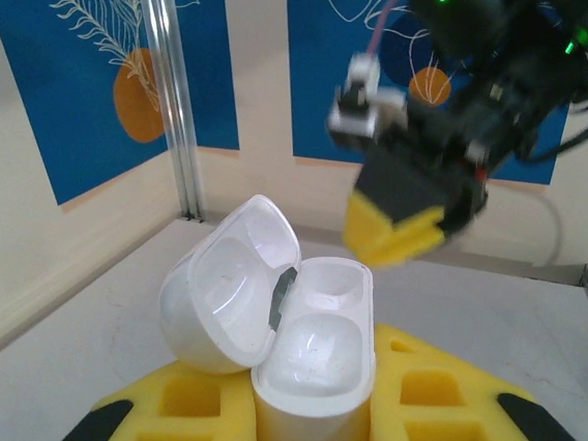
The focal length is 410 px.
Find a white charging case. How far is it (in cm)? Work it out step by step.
Location: (243, 305)
Edge pixels: (205, 240), (360, 408)
Span in pixels = √((360 - 205)² + (408 - 240)²) = 229 px
Actual span ≈ 3.7 cm
Distance = focal length × actual span / span in pixels = 410 × 3.7 / 229 = 6.6 cm
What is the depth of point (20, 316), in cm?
55.4
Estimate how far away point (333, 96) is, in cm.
67.3
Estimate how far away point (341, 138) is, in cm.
32.2
